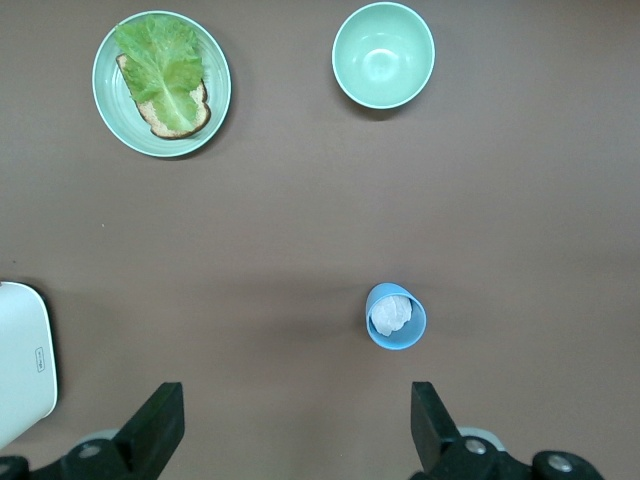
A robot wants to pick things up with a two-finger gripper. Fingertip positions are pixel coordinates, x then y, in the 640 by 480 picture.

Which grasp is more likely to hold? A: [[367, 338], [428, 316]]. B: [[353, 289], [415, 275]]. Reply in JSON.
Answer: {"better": "A", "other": "slips"}

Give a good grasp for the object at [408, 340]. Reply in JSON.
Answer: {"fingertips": [[361, 318], [416, 293]]}

